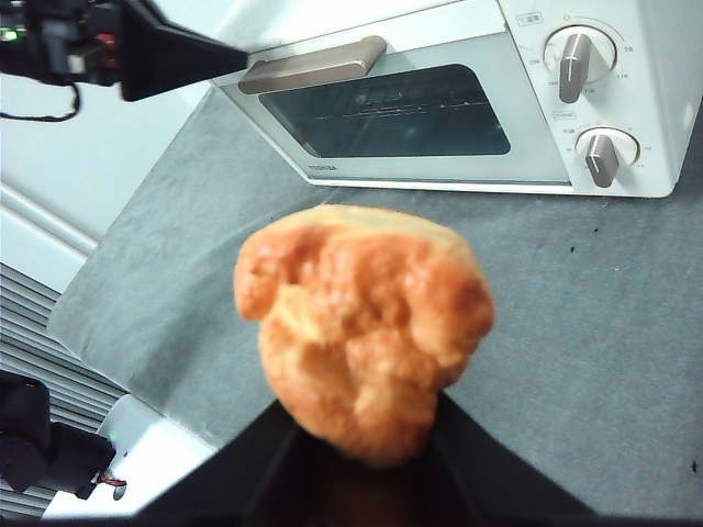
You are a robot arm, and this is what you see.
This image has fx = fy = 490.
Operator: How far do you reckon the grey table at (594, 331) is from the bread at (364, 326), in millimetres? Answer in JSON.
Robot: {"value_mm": 304}
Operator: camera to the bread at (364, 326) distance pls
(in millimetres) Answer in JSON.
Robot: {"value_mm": 81}
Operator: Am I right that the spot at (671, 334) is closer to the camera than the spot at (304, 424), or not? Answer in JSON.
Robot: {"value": false}
